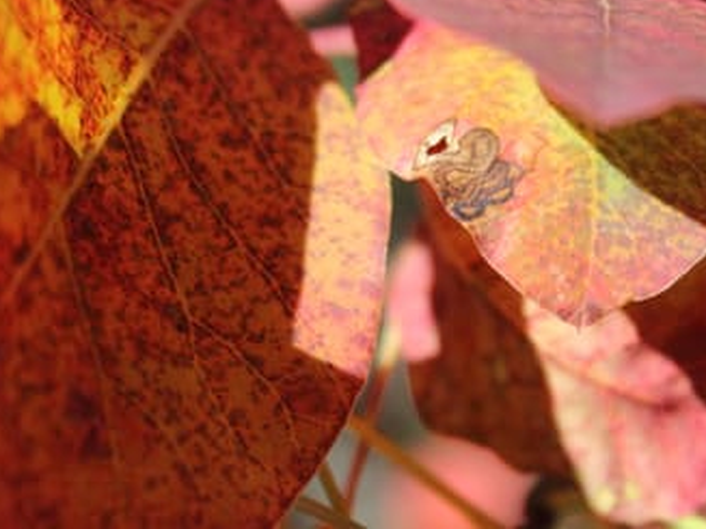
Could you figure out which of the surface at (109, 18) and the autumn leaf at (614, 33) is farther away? The surface at (109, 18).
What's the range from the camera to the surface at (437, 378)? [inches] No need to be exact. 9 in.
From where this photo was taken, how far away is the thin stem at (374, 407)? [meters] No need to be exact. 0.25 m.
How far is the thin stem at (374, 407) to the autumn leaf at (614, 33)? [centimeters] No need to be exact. 10 cm.
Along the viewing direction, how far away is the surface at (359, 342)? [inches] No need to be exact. 7 in.
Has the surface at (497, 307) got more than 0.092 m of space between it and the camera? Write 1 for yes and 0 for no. 1
